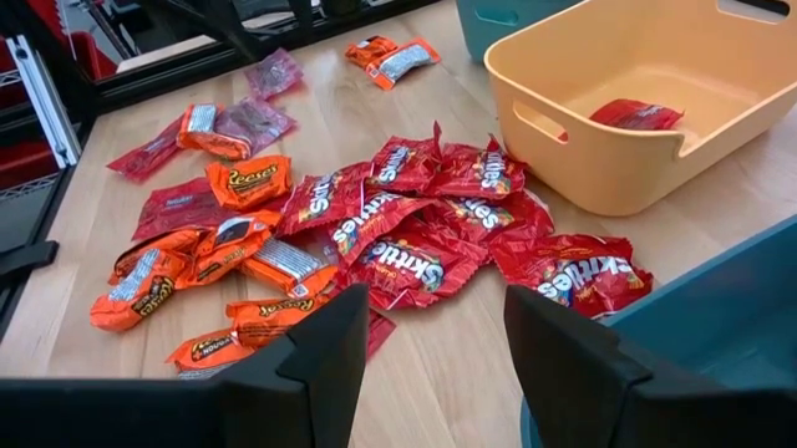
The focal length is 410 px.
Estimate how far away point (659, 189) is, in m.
0.241
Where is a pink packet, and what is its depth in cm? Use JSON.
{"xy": [147, 157], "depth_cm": 42.1}
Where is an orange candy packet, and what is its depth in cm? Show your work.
Location: (250, 182)
Endpoints: (212, 187), (289, 179)
Size in pixels = √((289 - 212)² + (187 - 179)²) = 77 px
Actual size ≈ 6.2 cm
Distance from the camera = focal length · actual size / size in pixels = 410 · 6.2 / 77 = 33.0 cm
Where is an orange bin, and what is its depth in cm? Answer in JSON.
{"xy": [685, 56], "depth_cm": 33.6}
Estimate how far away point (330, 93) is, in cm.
45.1
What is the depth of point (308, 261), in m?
0.276
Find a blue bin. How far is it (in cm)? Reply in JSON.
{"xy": [499, 23], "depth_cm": 36.5}
